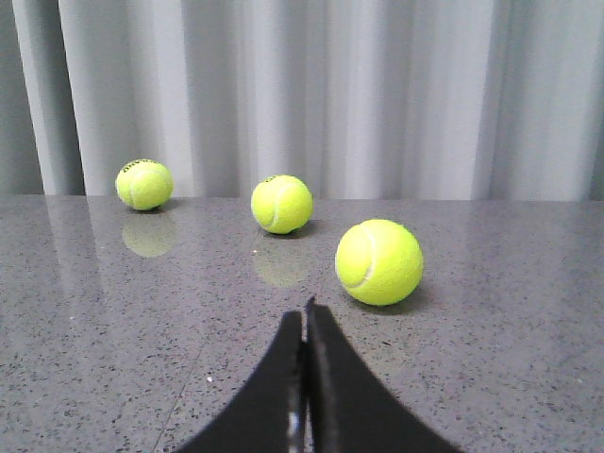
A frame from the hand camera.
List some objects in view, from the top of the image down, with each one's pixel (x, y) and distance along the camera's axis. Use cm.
1. yellow tennis ball: [142, 184]; 57.1 cm
2. yellow tennis ball: [281, 204]; 48.7 cm
3. yellow tennis ball: [378, 262]; 33.0 cm

